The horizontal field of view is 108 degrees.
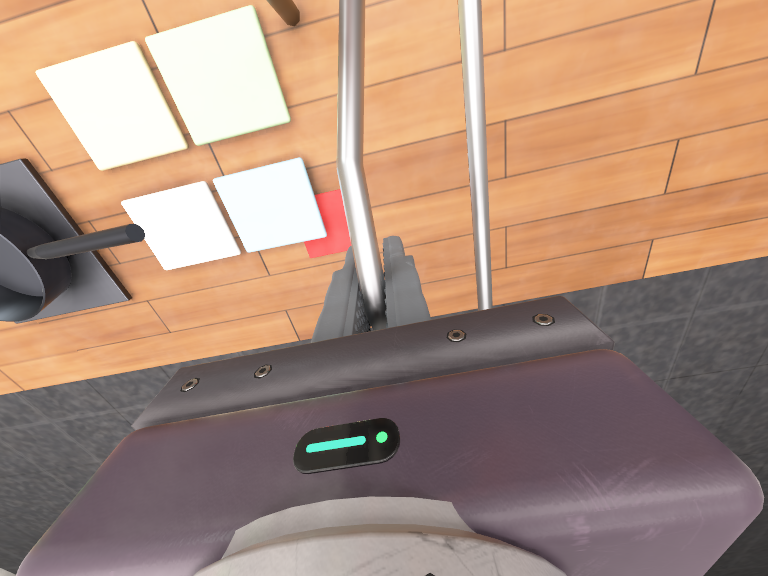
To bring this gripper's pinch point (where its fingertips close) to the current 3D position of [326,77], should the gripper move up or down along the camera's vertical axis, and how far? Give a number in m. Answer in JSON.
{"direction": "up", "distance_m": 0.229}

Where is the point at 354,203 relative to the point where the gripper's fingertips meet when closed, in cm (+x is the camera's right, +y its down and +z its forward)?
(-0.8, -1.5, -6.6)

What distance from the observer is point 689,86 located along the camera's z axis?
0.339 metres

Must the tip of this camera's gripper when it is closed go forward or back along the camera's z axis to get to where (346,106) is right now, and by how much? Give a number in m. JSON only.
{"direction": "back", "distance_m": 0.066}

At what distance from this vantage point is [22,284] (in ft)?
1.451

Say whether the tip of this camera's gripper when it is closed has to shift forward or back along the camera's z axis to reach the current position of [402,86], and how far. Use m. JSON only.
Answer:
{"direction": "forward", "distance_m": 0.152}

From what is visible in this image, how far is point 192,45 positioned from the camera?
0.310 meters

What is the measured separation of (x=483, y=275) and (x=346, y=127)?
0.478 feet

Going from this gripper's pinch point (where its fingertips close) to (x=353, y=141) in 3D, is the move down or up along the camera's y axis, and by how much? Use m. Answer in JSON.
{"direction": "up", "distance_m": 0.041}

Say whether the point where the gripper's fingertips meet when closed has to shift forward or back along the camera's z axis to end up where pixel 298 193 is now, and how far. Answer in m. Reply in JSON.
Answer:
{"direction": "forward", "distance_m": 0.198}

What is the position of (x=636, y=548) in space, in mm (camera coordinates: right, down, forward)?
(34, 35, 38)

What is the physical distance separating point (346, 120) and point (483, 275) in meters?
0.147

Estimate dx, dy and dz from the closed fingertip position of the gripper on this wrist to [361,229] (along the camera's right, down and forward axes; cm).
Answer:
(-0.5, -0.5, -6.4)

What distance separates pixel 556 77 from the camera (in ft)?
1.094

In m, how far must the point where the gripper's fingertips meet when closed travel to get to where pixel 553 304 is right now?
0.126

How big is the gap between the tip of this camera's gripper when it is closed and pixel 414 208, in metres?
0.246

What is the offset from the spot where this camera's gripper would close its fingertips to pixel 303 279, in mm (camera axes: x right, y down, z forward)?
(-128, 7, 276)

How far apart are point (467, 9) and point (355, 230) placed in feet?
0.425

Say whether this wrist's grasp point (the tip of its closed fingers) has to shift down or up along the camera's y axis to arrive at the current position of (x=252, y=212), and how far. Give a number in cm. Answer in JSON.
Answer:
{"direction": "up", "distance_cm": 8.7}

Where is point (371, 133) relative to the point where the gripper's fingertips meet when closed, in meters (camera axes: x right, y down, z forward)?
(-0.012, -0.178, 0.175)
